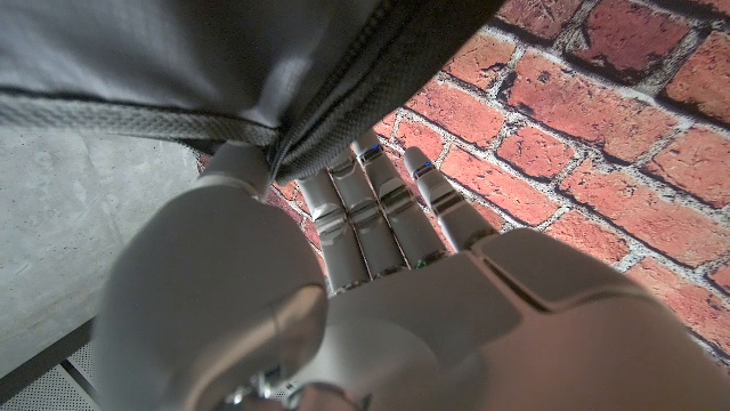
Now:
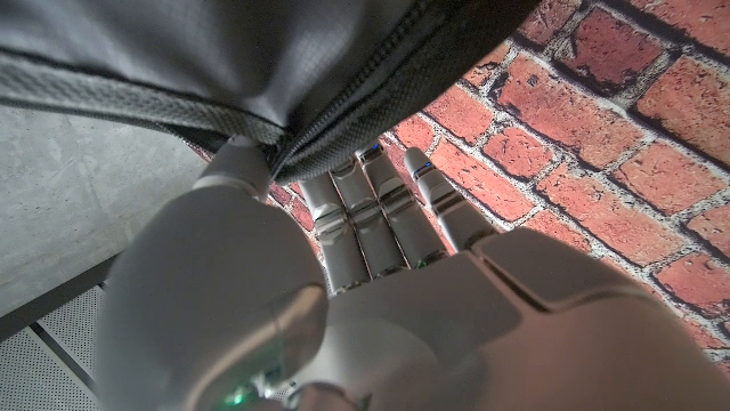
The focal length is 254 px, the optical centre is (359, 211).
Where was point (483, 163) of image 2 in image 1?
[498, 167]
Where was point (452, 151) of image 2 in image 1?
[464, 157]
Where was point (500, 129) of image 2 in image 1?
[513, 130]
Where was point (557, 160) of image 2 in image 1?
[579, 157]
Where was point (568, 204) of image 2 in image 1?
[597, 203]
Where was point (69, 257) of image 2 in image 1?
[95, 293]
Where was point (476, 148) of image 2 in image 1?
[489, 153]
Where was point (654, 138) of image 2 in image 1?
[691, 124]
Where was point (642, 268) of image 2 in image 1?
[694, 269]
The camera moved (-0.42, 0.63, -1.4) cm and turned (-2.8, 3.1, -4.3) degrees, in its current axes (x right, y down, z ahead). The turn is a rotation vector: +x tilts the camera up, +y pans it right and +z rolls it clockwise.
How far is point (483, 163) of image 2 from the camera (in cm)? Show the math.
Same point in image 1: (498, 167)
Lens distortion: small
Corrected for the turn = (498, 167) rotated by (2.8, -3.1, 4.3) degrees = (485, 165)
Shift in x = 485 - 483 = 2 px, too small to triangulate
Depth by eye ≈ 42.5 cm
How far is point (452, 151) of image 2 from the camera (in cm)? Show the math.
Same point in image 1: (464, 157)
Lens distortion: small
Corrected for the turn = (464, 157) rotated by (2.8, -3.1, 4.3) degrees = (453, 153)
Shift in y = 153 - 151 = 2 px, too small to triangulate
Depth by eye ≈ 44.3 cm
